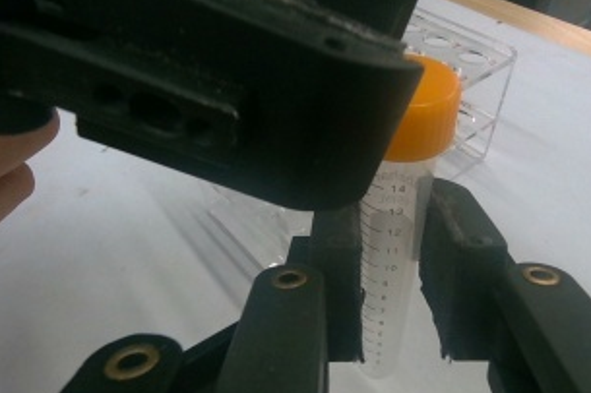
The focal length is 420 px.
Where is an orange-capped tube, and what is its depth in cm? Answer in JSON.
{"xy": [392, 204], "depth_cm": 8.4}
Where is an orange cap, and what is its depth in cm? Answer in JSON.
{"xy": [436, 124], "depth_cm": 6.7}
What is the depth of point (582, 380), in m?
0.050
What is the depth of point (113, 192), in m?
0.245
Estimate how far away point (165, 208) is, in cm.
23.8
